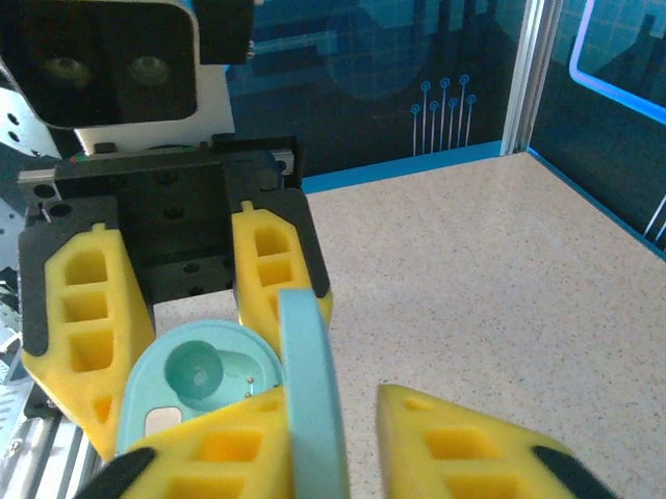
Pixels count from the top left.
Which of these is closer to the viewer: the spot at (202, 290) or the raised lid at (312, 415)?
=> raised lid at (312, 415)
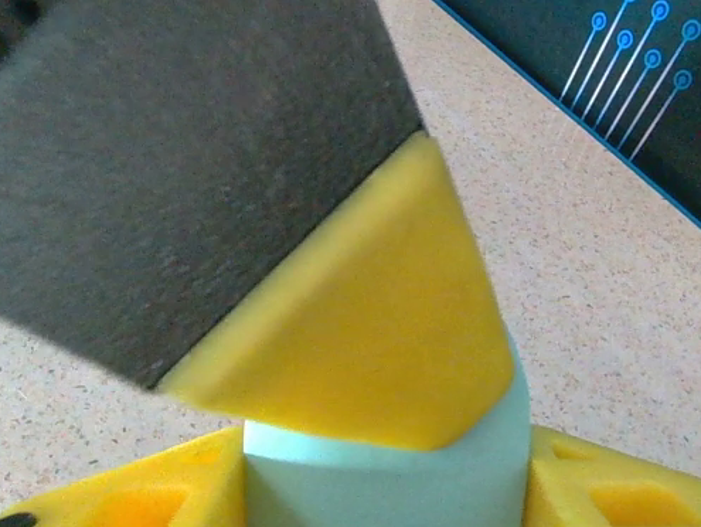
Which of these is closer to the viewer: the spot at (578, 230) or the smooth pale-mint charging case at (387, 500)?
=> smooth pale-mint charging case at (387, 500)
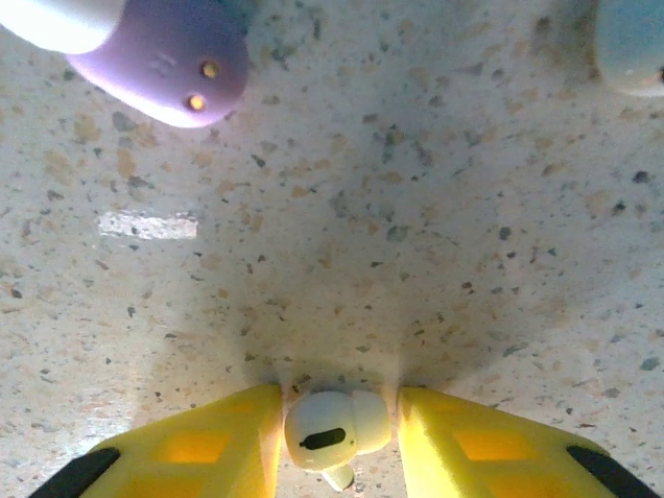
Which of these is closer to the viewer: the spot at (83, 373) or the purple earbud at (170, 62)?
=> purple earbud at (170, 62)
